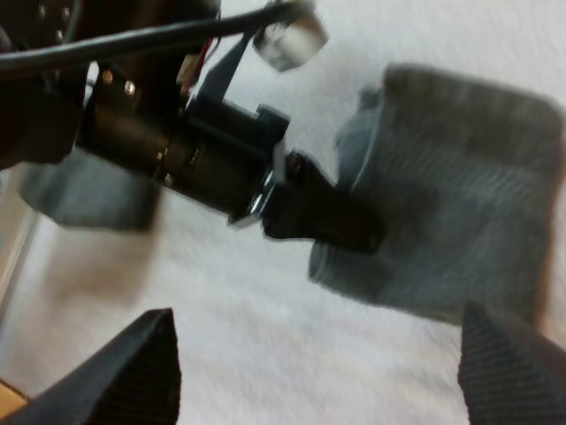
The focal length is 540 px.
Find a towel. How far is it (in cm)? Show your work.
Pixel: (460, 230)
Opposite edges: (418, 315), (471, 77)
Span in the image = √((471 - 418)² + (315 - 77)²) = 244 px
Physical span ≈ 18.5 cm
Depth = focal length · physical span / span in the image = 540 · 18.5 / 244 = 40.9 cm
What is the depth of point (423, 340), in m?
0.403
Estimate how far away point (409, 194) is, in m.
0.405
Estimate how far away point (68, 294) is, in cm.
63.1
